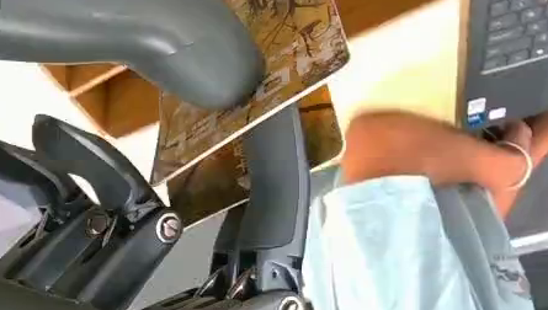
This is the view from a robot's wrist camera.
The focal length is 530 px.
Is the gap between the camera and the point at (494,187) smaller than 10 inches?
No.
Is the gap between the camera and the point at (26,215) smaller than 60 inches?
No.
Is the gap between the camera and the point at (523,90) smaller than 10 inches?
No.
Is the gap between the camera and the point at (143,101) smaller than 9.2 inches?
No.
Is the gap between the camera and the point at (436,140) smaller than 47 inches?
Yes.
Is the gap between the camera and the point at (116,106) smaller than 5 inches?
No.
